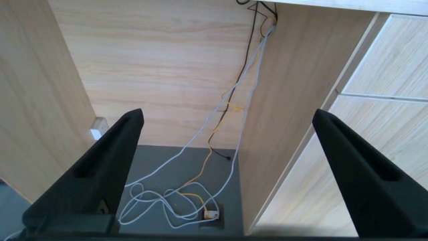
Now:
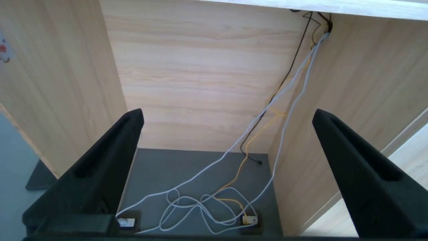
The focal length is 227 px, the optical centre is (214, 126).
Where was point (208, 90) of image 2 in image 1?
[168, 84]
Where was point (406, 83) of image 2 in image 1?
[317, 71]
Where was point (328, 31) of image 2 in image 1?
[275, 24]
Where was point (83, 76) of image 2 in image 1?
[23, 67]
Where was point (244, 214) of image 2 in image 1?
[204, 208]
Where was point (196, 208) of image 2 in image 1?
[158, 202]
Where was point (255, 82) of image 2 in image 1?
[213, 76]
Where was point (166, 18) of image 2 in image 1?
[113, 11]
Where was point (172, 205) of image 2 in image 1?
[134, 199]
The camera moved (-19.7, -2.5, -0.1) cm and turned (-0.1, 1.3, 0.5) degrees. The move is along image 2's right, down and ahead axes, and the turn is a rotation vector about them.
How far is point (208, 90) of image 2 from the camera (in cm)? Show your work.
Match in image 1: (168, 84)
Lens distortion: small
Without the rotation = (168, 84) rotated by (0.1, -1.3, -0.5) degrees = (162, 84)
Parallax in x = 162 − 208 = -46 px
Pixels from centre = 162 − 214 = -52 px
Depth = (focal length × move right − pixels from centre × move ahead) ÷ parallax = (227 × (-19.7) − (-52) × (-0.1)) ÷ (-46) = (-4471.9 − 5.2) ÷ (-46) = -4477.1 ÷ (-46) = 97.3 cm
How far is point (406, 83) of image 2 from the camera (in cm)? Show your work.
Match in image 1: (317, 71)
Lens distortion: small
Without the rotation = (317, 71) rotated by (0.1, -1.3, -0.5) degrees = (310, 70)
Parallax in x = 310 − 406 = -96 px
Pixels from centre = 310 − 214 = 96 px
Depth = (focal length × move right − pixels from centre × move ahead) ÷ parallax = (227 × (-19.7) − 96 × (-0.1)) ÷ (-96) = (-4471.9 − (-9.6)) ÷ (-96) = -4462.3 ÷ (-96) = 46.5 cm
